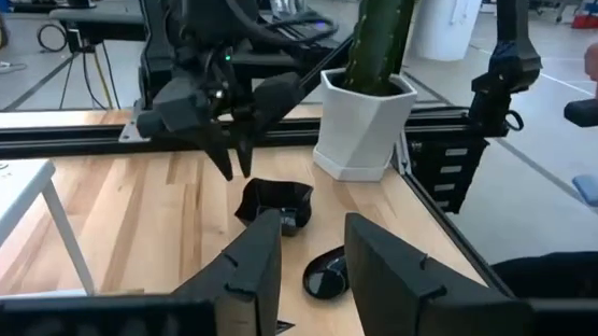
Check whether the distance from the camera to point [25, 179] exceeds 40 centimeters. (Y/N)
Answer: N
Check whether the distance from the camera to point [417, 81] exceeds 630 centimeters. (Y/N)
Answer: N
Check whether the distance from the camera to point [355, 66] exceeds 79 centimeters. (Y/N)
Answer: N
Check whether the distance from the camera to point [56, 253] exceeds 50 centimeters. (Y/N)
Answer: N
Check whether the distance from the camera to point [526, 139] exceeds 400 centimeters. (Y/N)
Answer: N
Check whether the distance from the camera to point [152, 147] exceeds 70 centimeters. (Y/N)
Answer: N
